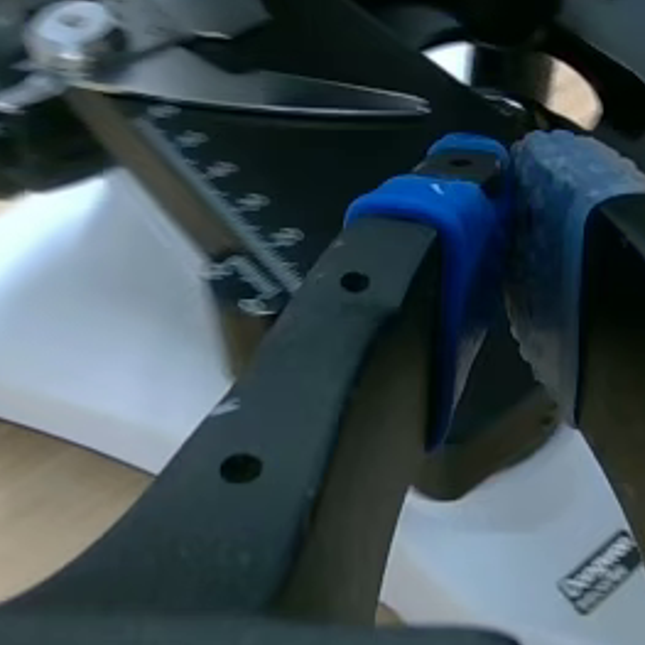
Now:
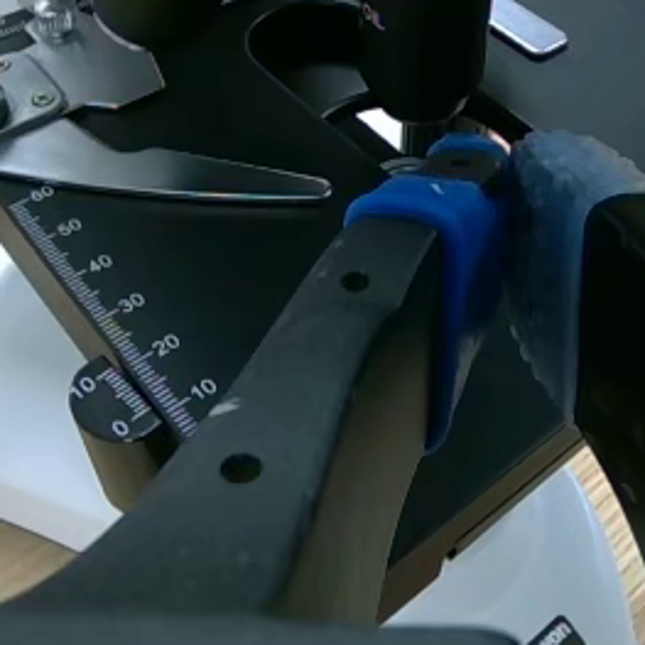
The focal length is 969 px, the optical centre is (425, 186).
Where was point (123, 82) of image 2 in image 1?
[229, 15]
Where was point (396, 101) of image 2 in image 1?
[482, 26]
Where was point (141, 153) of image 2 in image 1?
[251, 74]
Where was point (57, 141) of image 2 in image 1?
[174, 64]
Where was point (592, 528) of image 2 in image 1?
out of view
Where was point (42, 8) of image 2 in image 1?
out of view
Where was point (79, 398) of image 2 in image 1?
[213, 282]
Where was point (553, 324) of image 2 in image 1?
on the gripper
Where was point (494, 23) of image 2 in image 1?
out of view
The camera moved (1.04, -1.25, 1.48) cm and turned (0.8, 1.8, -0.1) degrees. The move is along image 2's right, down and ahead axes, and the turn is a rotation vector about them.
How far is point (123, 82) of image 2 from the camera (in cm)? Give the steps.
Same point in image 1: (229, 15)
Lens distortion: small
With the camera's turn undone = (229, 15) rotated by (-0.8, -1.8, 0.1) degrees = (198, 27)
Parallax in x = 198 - 123 = 75 px
Pixels from centre = 198 - 425 = -227 px
Depth = (focal length × move right - pixels from centre × move ahead) / parallax = (969 × 1.04 - (-227) × 1.48) / 75 = (1007.76 - (-335.96)) / 75 = 1343.72 / 75 = 17.9 cm
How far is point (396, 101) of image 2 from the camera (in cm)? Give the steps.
Same point in image 1: (482, 26)
Lens distortion: small
With the camera's turn undone = (482, 26) rotated by (-0.8, -1.8, 0.1) degrees = (452, 40)
Parallax in y = 40 - 101 = -61 px
Pixels from centre = 40 - 186 = -146 px
Depth = (focal length × move down - pixels from centre × move ahead) / parallax = (969 × (-1.25) - (-146) × 1.48) / (-61) = (-1211.25 - (-216.08)) / (-61) = -995.17 / (-61) = 16.3 cm
